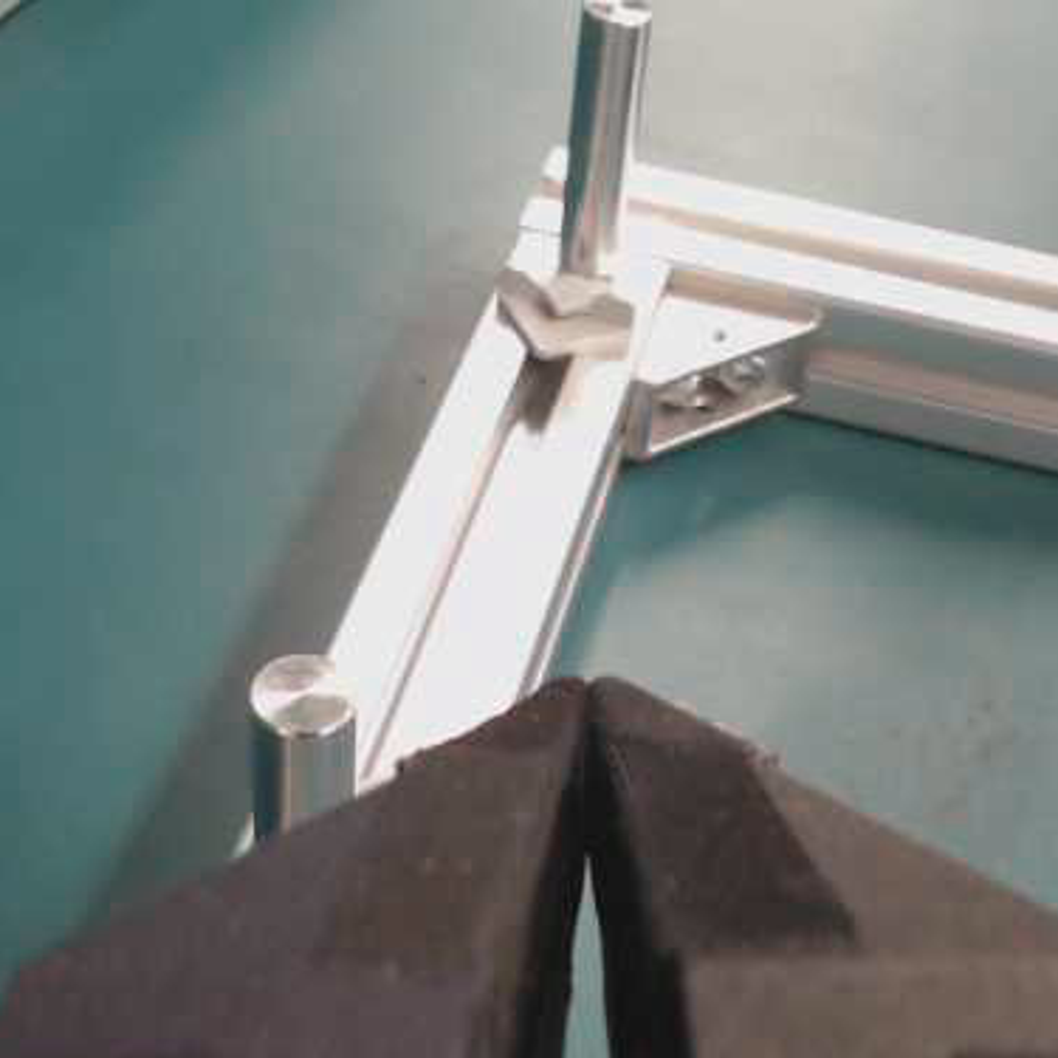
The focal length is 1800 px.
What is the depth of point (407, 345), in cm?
37.0
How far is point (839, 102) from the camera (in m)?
0.45
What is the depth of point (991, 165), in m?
0.44
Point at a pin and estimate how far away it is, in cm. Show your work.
Position in the image: (303, 740)
Endpoints: (252, 749), (354, 749)
Size in pixels = 354 - 252 = 102 px
Real size ≈ 1.1 cm
Distance from the camera = focal length · real size / size in pixels = 1800 · 1.1 / 102 = 19.4 cm
